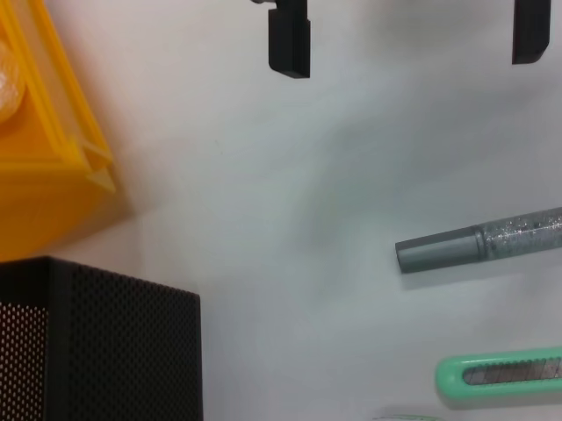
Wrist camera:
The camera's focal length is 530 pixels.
Input: Estimate how far from the lens the point at (393, 62) is. No need to be exact.
Output: 0.25 meters
Input: What's the distance from my viewpoint to the point at (162, 197)? No need to be exact.
Output: 0.26 meters
Input: Please report the distance between the lens and the point at (89, 22). No need to be exact.
Output: 0.30 meters
